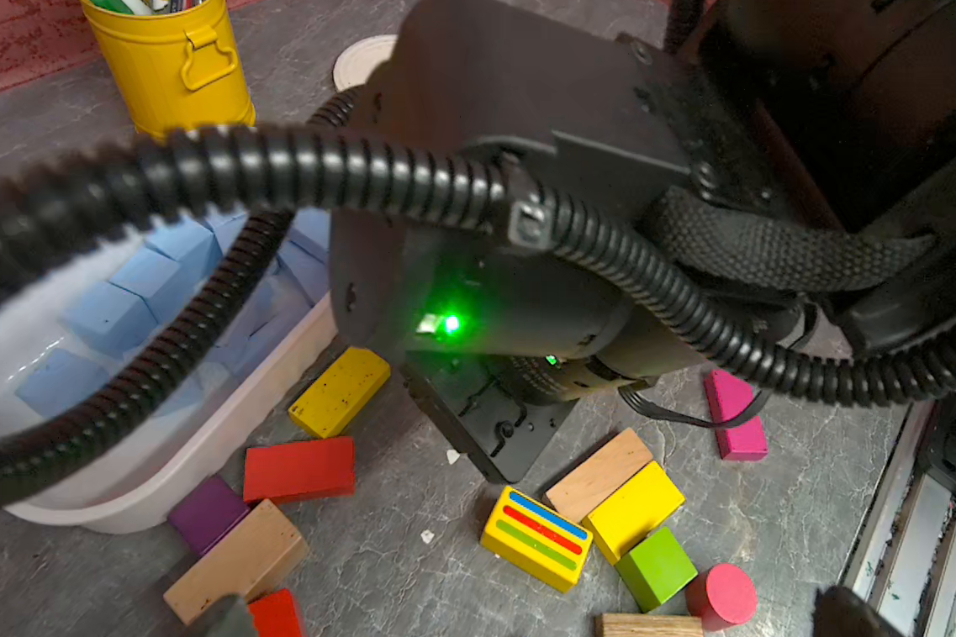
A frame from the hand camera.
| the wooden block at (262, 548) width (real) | 3.3 cm |
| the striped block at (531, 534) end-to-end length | 5.7 cm |
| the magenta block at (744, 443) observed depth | 39.0 cm |
